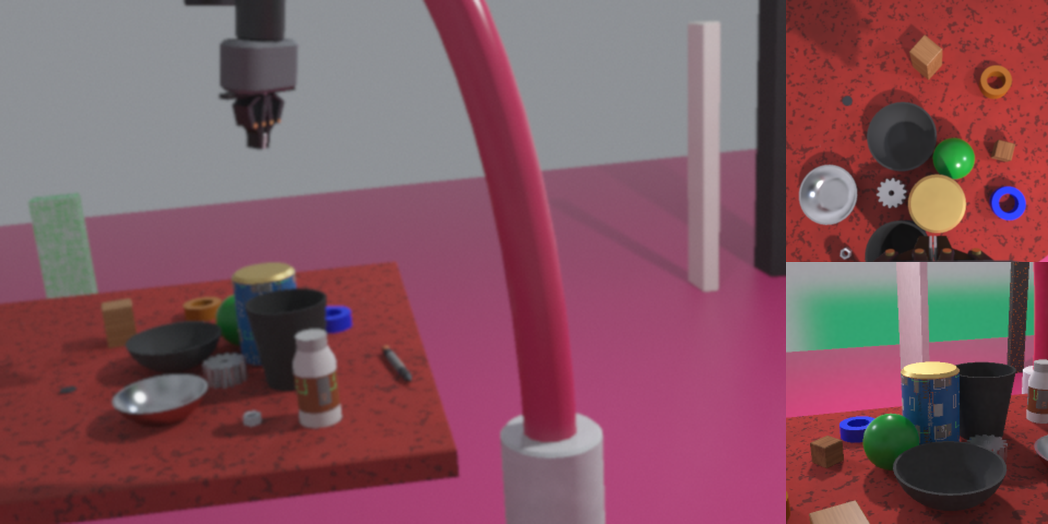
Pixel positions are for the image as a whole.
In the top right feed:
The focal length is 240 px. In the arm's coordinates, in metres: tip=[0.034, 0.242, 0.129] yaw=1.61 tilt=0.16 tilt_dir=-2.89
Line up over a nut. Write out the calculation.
Nut: pixel (843, 254)
Going straight down, the gripper lands at: (936, 217)
Error right in the image ≈ -0.162 m
Error up in the image ≈ -0.076 m
Image right, in the arm's axes = (cos(yaw), sin(yaw)) = (cos(1.61), sin(1.61)) = (-0.039, 0.999)
Image up, in the arm's axes = (-sin(yaw), cos(yaw)) = (-0.999, -0.039)
Move = error right · image right + error up · image up = -0.162 · (-0.039, 0.999) + (-0.076) · (-0.999, -0.039) = (0.082, -0.159) m
Target = tip + move = (0.034, 0.242) + (0.082, -0.159) = (0.116, 0.083) m
Distance to move = √(0.082² + (-0.159)²) = 0.179 m
Lined up to begin with (within 0.02 m)? 0.179 ≥ 0.02, so no
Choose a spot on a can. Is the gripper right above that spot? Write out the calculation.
Can: pixel (936, 203)
Going straight down, the gripper lands at: (936, 217)
Error right in the image ≈ 0.001 m
Error up in the image ≈ 0.018 m
Image right, in the arm's axes = (cos(yaw), sin(yaw)) = (cos(1.61), sin(1.61)) = (-0.039, 0.999)
Image up, in the arm's axes = (-sin(yaw), cos(yaw)) = (-0.999, -0.039)
Move = error right · image right + error up · image up = 0.001 · (-0.039, 0.999) + 0.018 · (-0.999, -0.039) = (-0.018, 0.000) m
Target = tip + move = (0.034, 0.242) + (-0.018, 0.000) = (0.016, 0.242) m
Distance to move = √((-0.018)² + 0.000²) = 0.018 m
Lined up (within 0.02 m)? 0.018 < 0.02, so yes
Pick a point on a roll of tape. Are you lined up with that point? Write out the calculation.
Roll of tape: pixel (1017, 202)
Going straight down, the gripper lands at: (936, 217)
Error right in the image ≈ 0.131 m
Error up in the image ≈ 0.010 m
Image right, in the arm's axes = (cos(yaw), sin(yaw)) = (cos(1.61), sin(1.61)) = (-0.039, 0.999)
Image up, in the arm's axes = (-sin(yaw), cos(yaw)) = (-0.999, -0.039)
Move = error right · image right + error up · image up = 0.131 · (-0.039, 0.999) + 0.010 · (-0.999, -0.039) = (-0.015, 0.130) m
Target = tip + move = (0.034, 0.242) + (-0.015, 0.130) = (0.019, 0.372) m
Distance to move = √((-0.015)² + 0.130²) = 0.131 m
Lined up (within 0.02 m)? 0.131 ≥ 0.02, so no
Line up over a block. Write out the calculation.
Block: pixel (1003, 150)
Going straight down, the gripper lands at: (936, 217)
Error right in the image ≈ 0.108 m
Error up in the image ≈ 0.094 m
Image right, in the arm's axes = (cos(yaw), sin(yaw)) = (cos(1.61), sin(1.61)) = (-0.039, 0.999)
Image up, in the arm's axes = (-sin(yaw), cos(yaw)) = (-0.999, -0.039)
Move = error right · image right + error up · image up = 0.108 · (-0.039, 0.999) + 0.094 · (-0.999, -0.039) = (-0.098, 0.104) m
Target = tip + move = (0.034, 0.242) + (-0.098, 0.104) = (-0.064, 0.346) m
Distance to move = √((-0.098)² + 0.104²) = 0.143 m
Lined up to begin with (within 0.02 m)? 0.143 ≥ 0.02, so no
